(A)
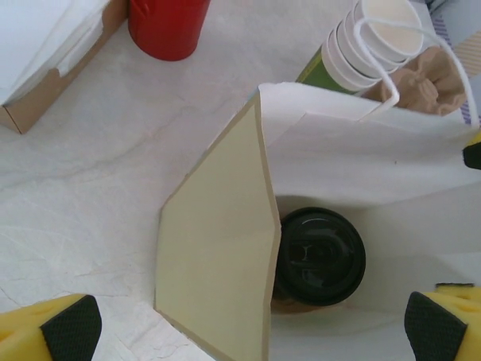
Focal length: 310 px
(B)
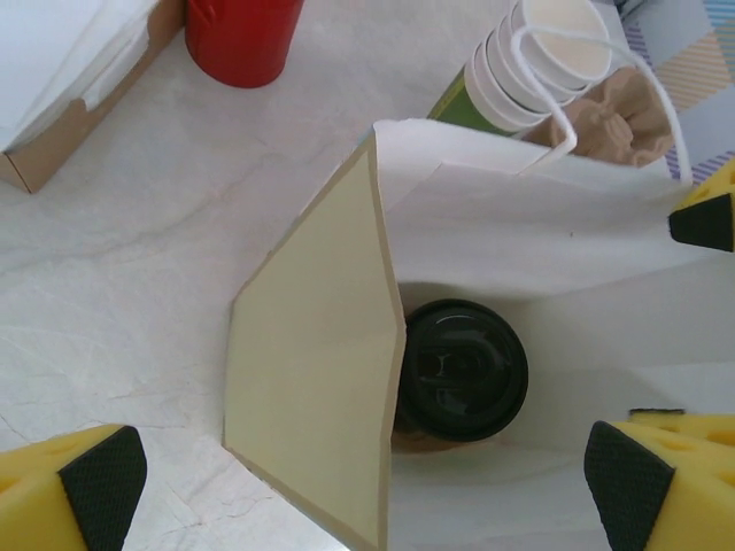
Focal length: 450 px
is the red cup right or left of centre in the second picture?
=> Left.
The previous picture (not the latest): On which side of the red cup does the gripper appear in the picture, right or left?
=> Right.
